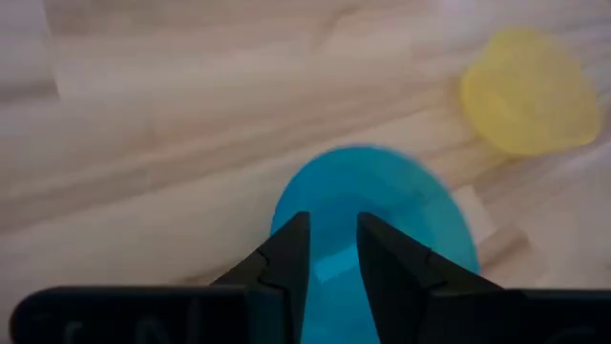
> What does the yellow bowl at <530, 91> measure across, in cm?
11.6
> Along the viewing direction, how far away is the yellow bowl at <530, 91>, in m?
0.313
